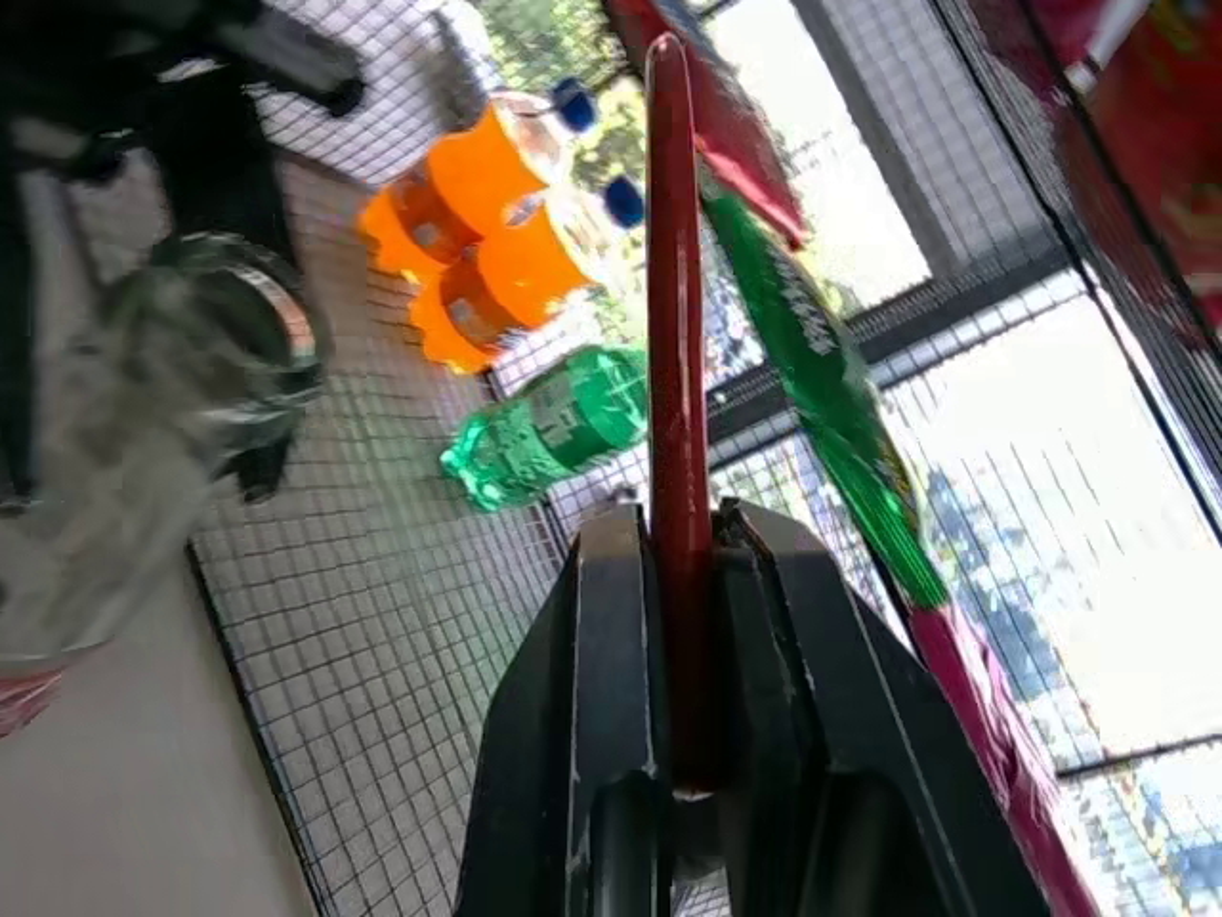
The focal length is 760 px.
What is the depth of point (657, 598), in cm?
7.3
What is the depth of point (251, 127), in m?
0.164
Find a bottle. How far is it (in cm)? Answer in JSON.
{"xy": [583, 409], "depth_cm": 39.3}
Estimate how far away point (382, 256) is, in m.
0.451
